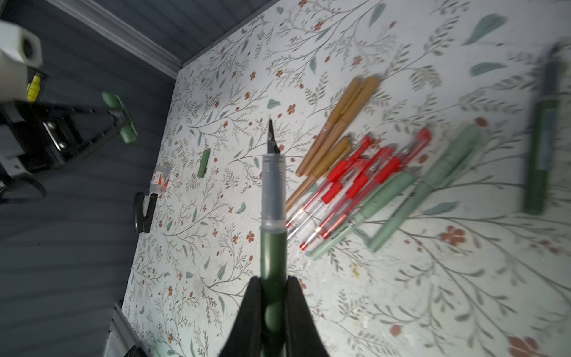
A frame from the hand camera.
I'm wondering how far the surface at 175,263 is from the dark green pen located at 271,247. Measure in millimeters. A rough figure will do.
443 millimeters.
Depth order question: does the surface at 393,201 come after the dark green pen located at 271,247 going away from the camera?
Yes.
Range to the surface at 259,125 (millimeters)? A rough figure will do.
360 millimeters.
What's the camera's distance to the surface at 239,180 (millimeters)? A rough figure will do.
361 millimeters.
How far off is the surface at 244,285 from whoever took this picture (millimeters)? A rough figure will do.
304 millimeters.
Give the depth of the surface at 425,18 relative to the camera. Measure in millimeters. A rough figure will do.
222 millimeters.
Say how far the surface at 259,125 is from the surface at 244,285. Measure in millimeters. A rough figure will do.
248 millimeters.
